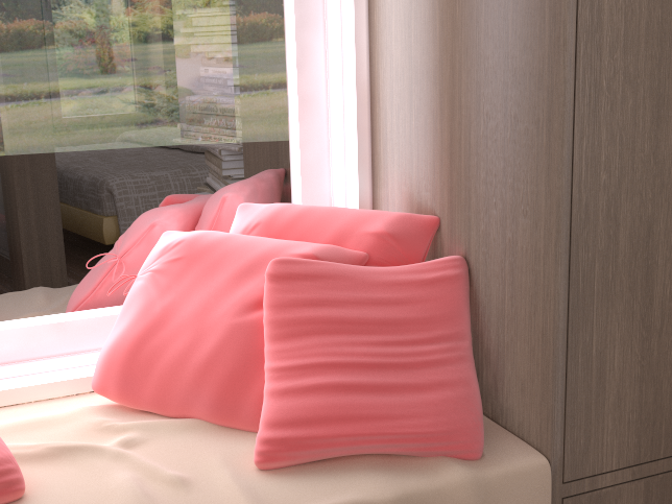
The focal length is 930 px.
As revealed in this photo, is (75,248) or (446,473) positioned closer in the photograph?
(446,473)

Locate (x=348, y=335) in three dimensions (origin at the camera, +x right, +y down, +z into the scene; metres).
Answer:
(0.02, 0.13, 1.43)

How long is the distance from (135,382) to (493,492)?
24.4 inches

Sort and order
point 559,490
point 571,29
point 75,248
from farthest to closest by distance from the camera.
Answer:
point 75,248
point 559,490
point 571,29

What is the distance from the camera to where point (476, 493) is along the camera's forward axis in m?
1.31

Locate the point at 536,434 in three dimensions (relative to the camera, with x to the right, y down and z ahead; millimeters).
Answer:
(305, 277, 1406)

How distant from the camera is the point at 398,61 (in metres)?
1.68

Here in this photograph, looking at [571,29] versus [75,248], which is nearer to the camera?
[571,29]

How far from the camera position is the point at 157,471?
1.34 m

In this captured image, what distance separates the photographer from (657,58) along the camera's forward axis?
1.32 meters

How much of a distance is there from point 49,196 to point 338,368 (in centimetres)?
69

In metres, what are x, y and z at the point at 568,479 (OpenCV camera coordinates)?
(0.35, 0.34, 1.40)

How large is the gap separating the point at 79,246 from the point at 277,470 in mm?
661

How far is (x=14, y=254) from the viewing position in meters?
1.71

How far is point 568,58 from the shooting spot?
1256 mm

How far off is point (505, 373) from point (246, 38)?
827 mm

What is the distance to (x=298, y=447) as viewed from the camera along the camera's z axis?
1.34 metres

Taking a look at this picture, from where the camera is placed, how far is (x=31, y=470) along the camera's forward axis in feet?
4.50

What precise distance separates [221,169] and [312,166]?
19 cm

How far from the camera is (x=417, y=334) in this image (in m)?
1.44

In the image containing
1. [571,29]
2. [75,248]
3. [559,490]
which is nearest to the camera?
[571,29]

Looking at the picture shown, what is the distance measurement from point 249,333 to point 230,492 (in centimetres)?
29
